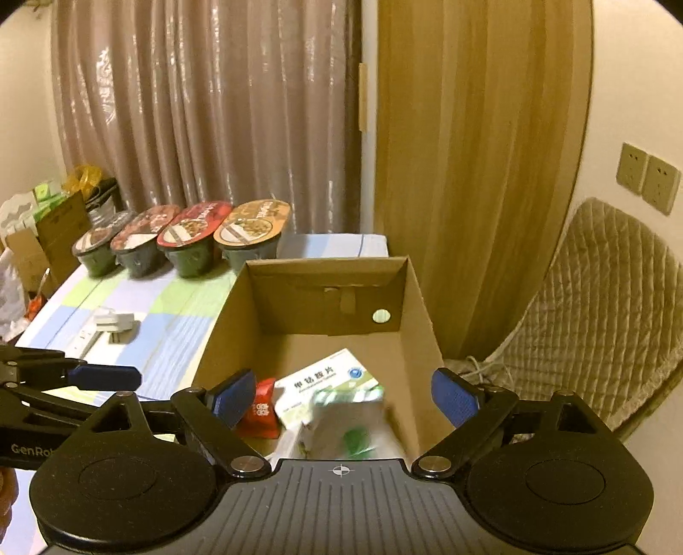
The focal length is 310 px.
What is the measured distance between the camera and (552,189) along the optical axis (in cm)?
61.1

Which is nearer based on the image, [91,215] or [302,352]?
[302,352]

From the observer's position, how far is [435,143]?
57.8 cm

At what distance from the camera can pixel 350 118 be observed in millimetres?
1270

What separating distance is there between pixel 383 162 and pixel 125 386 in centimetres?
59.6

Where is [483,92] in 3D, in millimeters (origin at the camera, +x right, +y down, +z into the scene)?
(289, -409, 500)

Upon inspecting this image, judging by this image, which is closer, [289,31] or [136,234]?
[136,234]

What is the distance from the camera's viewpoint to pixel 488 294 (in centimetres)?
81.1

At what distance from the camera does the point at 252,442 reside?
1.083 feet

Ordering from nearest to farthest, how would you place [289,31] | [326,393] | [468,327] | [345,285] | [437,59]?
[326,393] → [345,285] → [437,59] → [468,327] → [289,31]

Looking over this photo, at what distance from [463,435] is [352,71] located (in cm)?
145.3

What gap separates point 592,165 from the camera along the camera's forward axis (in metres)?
0.515

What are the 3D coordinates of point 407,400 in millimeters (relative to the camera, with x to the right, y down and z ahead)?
(84, 128, 376)

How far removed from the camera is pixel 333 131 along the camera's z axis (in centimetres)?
130.1

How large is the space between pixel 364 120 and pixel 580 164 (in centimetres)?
63.5

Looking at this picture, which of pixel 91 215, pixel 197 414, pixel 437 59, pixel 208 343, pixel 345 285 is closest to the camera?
pixel 197 414

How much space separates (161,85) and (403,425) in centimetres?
164.7

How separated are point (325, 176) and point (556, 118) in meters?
1.104

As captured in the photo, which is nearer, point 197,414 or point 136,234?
point 197,414

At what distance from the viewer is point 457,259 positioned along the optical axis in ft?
2.452

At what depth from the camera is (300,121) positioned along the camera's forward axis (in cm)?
129.4

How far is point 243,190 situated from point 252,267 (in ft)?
4.189

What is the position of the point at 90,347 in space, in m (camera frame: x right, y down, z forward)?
(-0.442, 0.090, 0.437)
